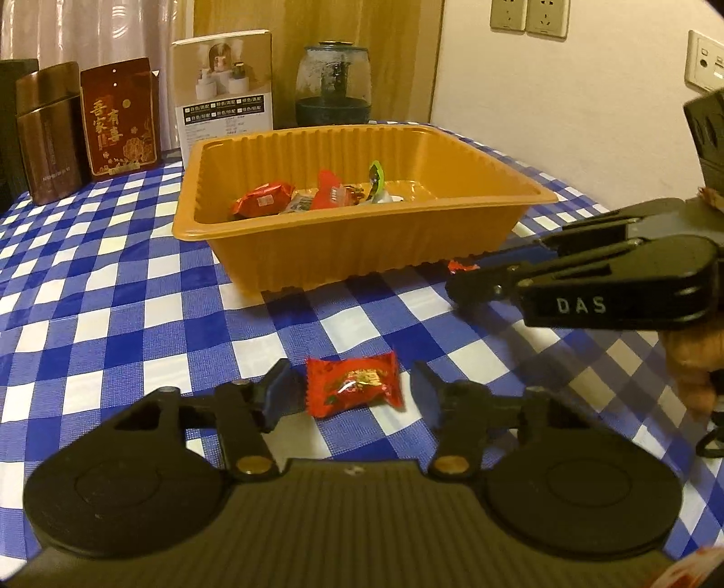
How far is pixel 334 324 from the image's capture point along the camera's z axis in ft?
0.65

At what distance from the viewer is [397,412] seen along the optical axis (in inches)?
6.00

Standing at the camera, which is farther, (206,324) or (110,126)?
(110,126)

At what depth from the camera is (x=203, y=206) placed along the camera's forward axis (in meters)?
0.19

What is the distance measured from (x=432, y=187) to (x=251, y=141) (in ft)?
0.65

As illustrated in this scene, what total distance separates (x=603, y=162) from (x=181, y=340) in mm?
568

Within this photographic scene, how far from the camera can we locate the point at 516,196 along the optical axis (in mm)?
214

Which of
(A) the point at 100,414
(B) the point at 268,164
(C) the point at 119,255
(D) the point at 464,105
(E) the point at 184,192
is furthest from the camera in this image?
(D) the point at 464,105

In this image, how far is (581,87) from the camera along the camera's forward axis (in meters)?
0.37

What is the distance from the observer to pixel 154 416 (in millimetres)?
76

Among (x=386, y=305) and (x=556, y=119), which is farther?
(x=556, y=119)

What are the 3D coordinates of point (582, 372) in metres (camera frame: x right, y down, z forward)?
(0.141, 0.053, 0.169)

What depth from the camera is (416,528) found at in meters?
0.04

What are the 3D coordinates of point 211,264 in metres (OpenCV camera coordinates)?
(-0.107, -0.016, 0.236)

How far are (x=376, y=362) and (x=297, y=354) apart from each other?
45mm

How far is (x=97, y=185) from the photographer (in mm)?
358

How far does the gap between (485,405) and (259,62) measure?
445mm

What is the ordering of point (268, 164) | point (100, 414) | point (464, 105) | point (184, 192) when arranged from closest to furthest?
point (100, 414) → point (184, 192) → point (268, 164) → point (464, 105)

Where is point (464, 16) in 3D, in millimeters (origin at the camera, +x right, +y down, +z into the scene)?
(223, -550, 496)

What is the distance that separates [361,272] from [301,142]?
0.18m

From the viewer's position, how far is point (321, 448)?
136mm

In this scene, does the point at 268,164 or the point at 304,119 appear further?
the point at 304,119

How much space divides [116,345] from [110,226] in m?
0.18
